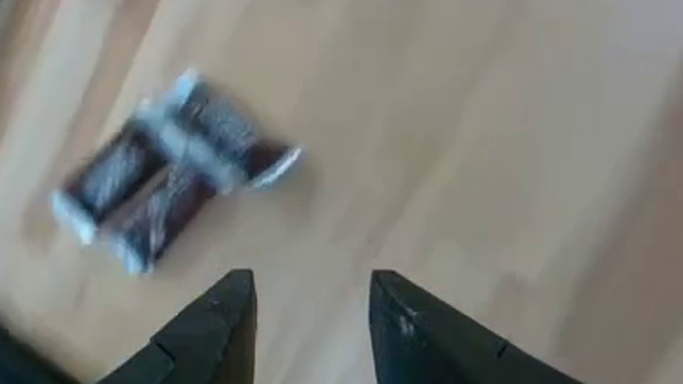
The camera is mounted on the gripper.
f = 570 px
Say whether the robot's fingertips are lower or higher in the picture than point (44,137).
In the picture, the robot's fingertips appear lower than point (44,137).
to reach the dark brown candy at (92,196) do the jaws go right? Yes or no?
no
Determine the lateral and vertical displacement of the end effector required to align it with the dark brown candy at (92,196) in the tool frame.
It's 10 cm left and 5 cm down.
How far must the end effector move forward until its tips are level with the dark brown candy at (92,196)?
Around 19 cm forward.
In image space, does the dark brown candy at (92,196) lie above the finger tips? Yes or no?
Yes.
